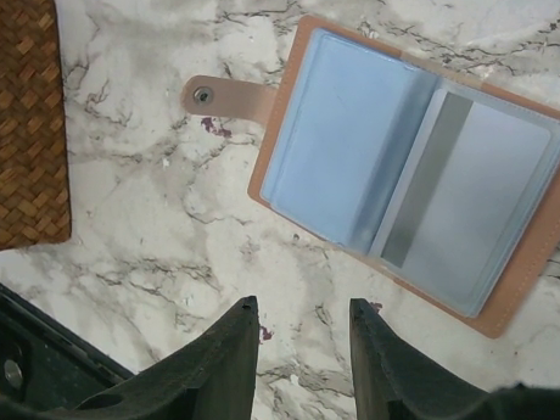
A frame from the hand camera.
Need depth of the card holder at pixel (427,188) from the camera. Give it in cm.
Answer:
~21.9 centimetres
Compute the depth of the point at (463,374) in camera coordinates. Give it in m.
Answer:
~0.228 metres
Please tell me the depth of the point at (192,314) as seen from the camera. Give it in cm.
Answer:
~33.5 centimetres
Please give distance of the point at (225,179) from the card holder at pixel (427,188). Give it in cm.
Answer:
~13.2 centimetres
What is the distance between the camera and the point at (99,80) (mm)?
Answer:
~360 millimetres
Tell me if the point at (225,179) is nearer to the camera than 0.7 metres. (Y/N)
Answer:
Y
